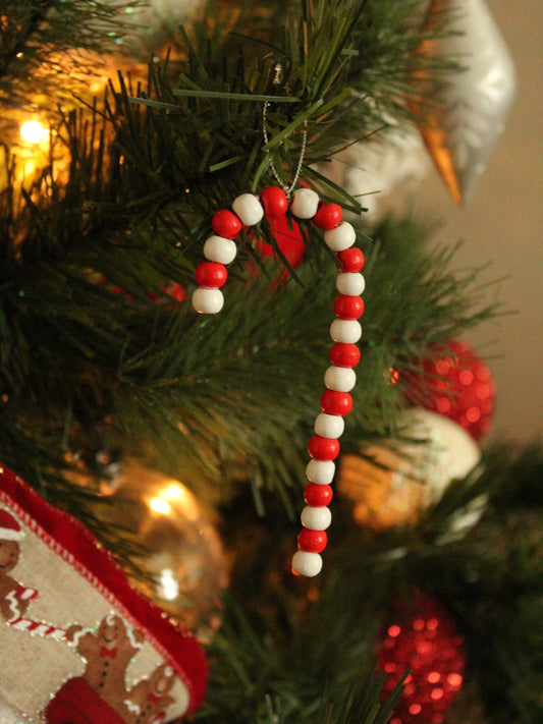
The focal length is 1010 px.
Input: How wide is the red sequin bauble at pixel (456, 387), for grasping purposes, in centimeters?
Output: The red sequin bauble at pixel (456, 387): about 4.8 cm.
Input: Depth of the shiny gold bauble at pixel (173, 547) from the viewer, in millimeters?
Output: It's 419 mm away.
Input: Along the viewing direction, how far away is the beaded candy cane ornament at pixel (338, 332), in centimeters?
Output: I'd say 32.2 cm.
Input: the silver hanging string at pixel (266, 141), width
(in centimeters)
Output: Approximately 1.3 cm.
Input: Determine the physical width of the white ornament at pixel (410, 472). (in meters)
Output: Probably around 0.064 m.
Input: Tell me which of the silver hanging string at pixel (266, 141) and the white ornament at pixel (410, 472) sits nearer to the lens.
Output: Going with the silver hanging string.
